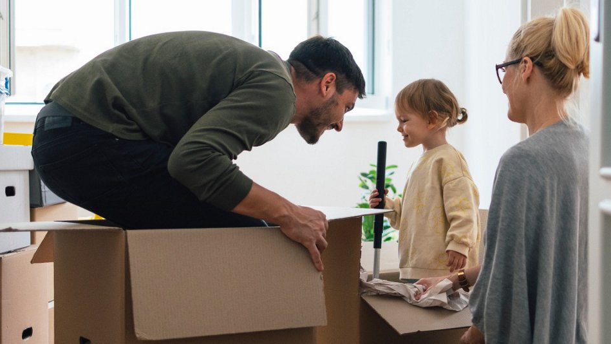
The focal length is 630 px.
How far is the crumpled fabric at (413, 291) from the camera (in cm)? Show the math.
Edges: (360, 284), (469, 297)
Real size ≈ 24.7 cm
Apparent size = sqrt((469 - 360)^2 + (297 - 284)^2) = 110 px
Depth = focal length * real size / apparent size = 630 * 24.7 / 110 = 141.5 cm
